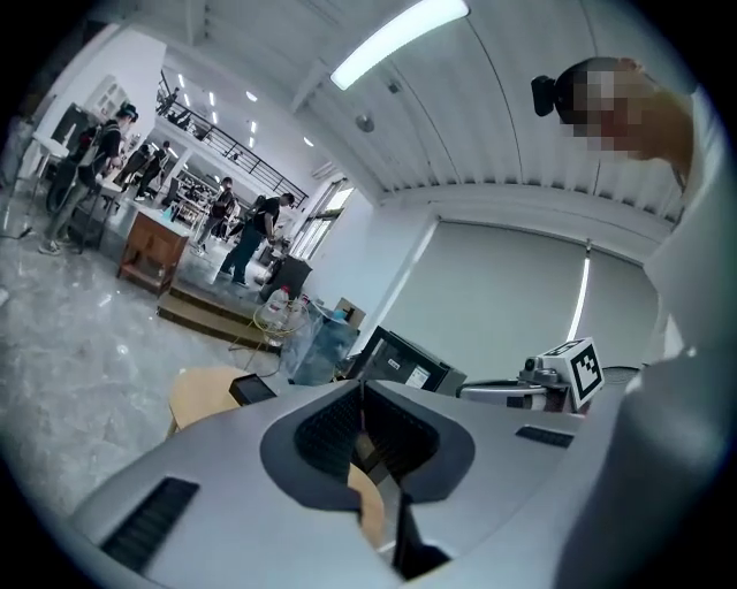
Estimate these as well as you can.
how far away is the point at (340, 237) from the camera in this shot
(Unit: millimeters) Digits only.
3214
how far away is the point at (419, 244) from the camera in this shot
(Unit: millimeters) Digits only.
2021
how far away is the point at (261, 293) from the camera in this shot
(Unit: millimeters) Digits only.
2714
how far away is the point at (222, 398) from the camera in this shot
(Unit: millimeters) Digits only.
539
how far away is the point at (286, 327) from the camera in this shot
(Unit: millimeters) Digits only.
1901
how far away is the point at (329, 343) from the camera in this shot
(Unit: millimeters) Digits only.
1689
